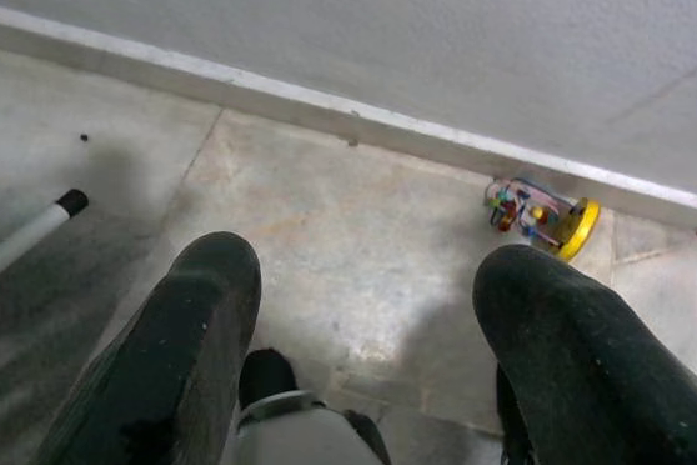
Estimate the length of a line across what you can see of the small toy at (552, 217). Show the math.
True span ~ 13.8 cm
Opposite edges: (487, 188), (588, 234)
Span in the image = sqrt((588 - 487)**2 + (234 - 188)**2) = 111 px
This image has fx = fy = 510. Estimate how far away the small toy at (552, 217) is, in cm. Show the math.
Distance = focal length * true span / span in the image = 510 * 13.8 / 111 = 63.4 cm
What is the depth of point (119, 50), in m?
0.582
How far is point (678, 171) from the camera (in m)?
0.563
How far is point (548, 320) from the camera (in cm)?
7.6
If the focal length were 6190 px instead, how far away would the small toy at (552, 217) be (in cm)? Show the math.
Distance = focal length * true span / span in the image = 6190 * 13.8 / 111 = 769.6 cm
